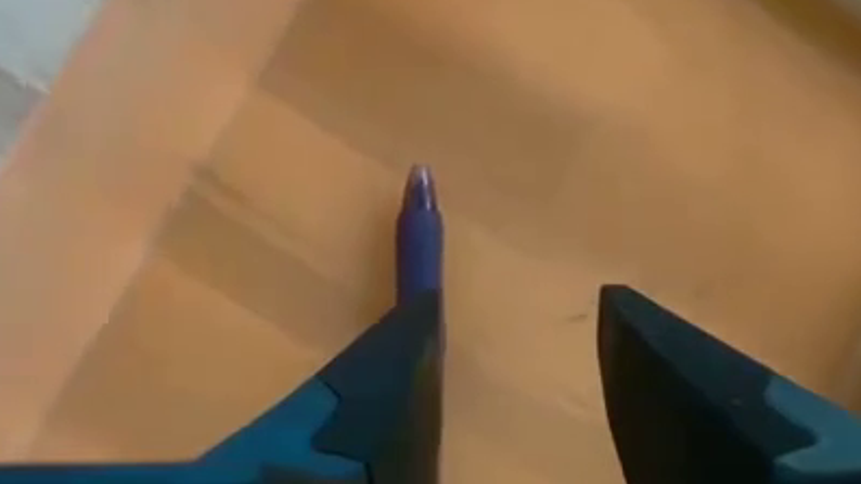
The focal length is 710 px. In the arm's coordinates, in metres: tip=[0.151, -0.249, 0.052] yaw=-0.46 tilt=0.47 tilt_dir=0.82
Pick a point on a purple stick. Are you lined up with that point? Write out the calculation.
Purple stick: at (417, 239)
Where the gripper would land: (468, 294)
Error right in the picture ~ -0.013 m
Error up in the picture ~ 0.013 m
Picture right, in the arm's axes = (cos(yaw), sin(yaw)) = (cos(-0.46), sin(-0.46)) = (0.896, -0.444)
Picture up, in the arm's axes = (-sin(yaw), cos(yaw)) = (0.444, 0.896)
Move = error right * picture right + error up * picture up = -0.013 * (0.896, -0.444) + 0.013 * (0.444, 0.896) = (-0.006, 0.017) m
New position = tip + move = (0.151, -0.249) + (-0.006, 0.017) = (0.145, -0.232) m
Distance to move = sqrt((-0.006)**2 + 0.017**2) = 0.018 m
Lined up (within 0.02 m)? 0.018 < 0.02, so yes
